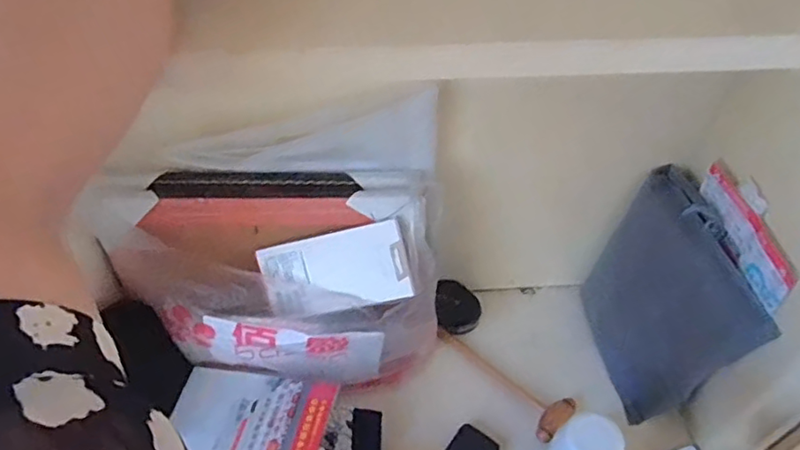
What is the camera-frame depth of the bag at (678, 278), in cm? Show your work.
Edge pixels: (649, 174), (745, 356)
Physical size across the line of sight ~ 26.5 cm
Size in pixels = sqrt((745 - 649)**2 + (356 - 174)**2) = 206 px
Focal length ~ 580 px
Depth = focal length * physical size / size in pixels = 580 * 26.5 / 206 = 74.6 cm
